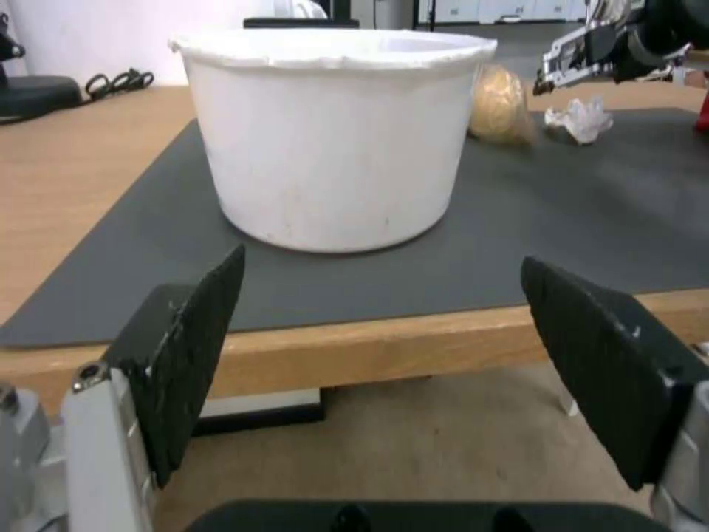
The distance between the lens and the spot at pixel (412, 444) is 110.9 cm.
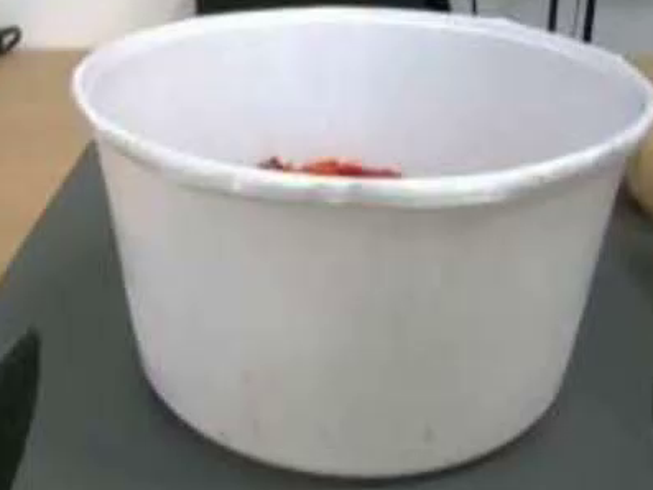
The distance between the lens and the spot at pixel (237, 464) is 29.4 cm.
